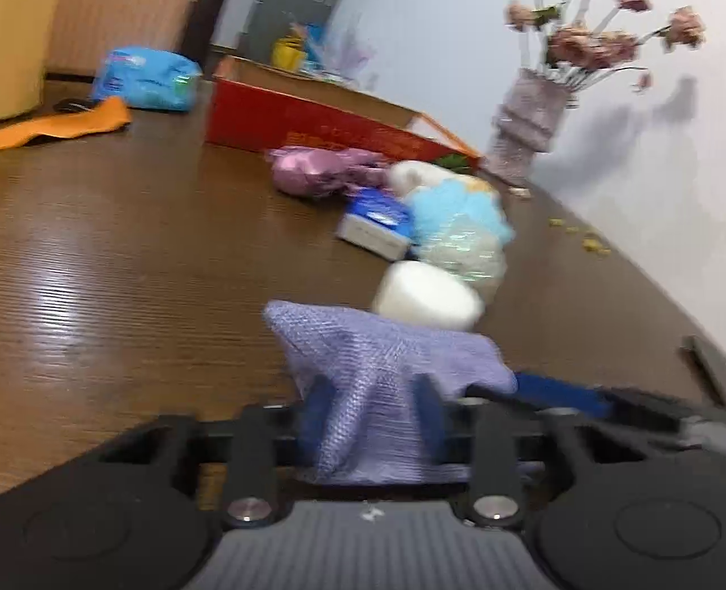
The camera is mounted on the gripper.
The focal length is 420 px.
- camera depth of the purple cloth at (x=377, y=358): 14.9 centimetres
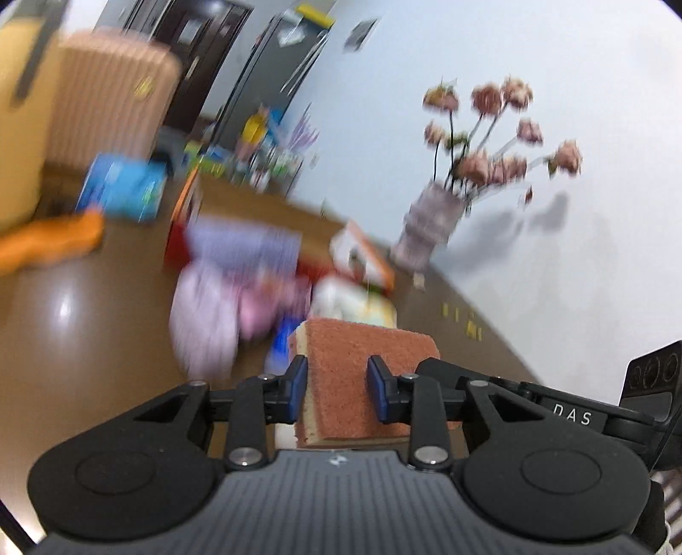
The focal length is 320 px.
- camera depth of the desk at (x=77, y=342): 20.1 centimetres
